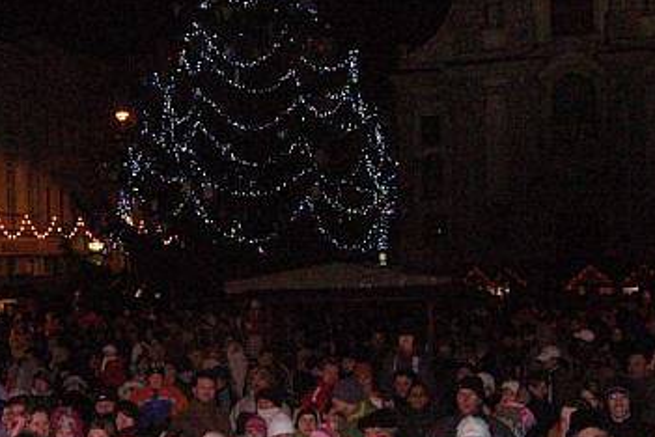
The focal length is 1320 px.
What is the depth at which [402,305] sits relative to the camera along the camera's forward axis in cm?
2629

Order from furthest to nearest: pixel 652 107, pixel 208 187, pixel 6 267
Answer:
pixel 652 107, pixel 6 267, pixel 208 187

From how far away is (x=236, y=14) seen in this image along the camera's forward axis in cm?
3183

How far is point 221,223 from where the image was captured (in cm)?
3167

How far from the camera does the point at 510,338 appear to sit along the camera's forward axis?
21520 millimetres

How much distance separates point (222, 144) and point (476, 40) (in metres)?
24.4

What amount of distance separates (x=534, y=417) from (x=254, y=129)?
19234mm

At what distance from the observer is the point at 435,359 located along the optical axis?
18379 mm

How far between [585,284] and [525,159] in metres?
17.5

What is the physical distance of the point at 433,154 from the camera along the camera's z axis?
54.5 meters

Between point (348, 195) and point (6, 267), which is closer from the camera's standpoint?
point (348, 195)

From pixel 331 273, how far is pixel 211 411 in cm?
866

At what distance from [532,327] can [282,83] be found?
1046 centimetres

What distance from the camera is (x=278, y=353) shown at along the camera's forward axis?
20.4 meters

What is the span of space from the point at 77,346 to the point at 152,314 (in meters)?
7.19

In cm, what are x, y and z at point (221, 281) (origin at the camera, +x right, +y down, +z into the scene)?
(-263, 154, 3241)

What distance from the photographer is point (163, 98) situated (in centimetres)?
3190

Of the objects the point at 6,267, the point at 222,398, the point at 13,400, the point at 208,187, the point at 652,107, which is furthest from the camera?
the point at 652,107

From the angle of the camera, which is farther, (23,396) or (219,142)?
(219,142)

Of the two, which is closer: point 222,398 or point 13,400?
point 13,400

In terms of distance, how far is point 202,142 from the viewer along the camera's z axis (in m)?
31.7

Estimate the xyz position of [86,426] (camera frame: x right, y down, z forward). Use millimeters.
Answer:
(-2394, 2075, 12945)

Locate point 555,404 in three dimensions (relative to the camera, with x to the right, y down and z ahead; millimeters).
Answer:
(2400, 1972, 14253)
